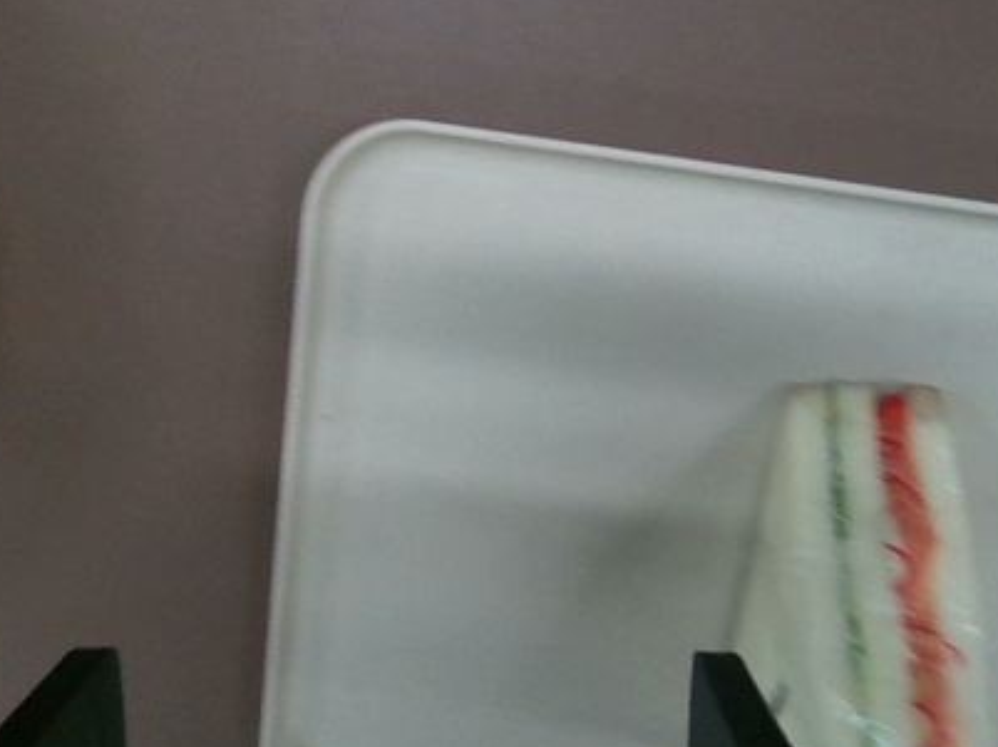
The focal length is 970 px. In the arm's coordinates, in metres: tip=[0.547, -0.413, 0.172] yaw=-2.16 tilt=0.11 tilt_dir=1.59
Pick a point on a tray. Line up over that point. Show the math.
Tray: pixel (547, 336)
Going straight down, the gripper lands at: (490, 399)
Error right in the image ≈ 0.019 m
Error up in the image ≈ 0.022 m
Image right, in the arm's axes = (cos(yaw), sin(yaw)) = (cos(-2.16), sin(-2.16)) = (-0.556, -0.831)
Image up, in the arm's axes = (-sin(yaw), cos(yaw)) = (0.831, -0.556)
Move = error right · image right + error up · image up = 0.019 · (-0.556, -0.831) + 0.022 · (0.831, -0.556) = (0.008, -0.028) m
New position = tip + move = (0.547, -0.413) + (0.008, -0.028) = (0.555, -0.441) m
Length of the move = √(0.008² + (-0.028)²) = 0.029 m
Lined up before moving (within 0.02 m)? 0.029 ≥ 0.02, so no
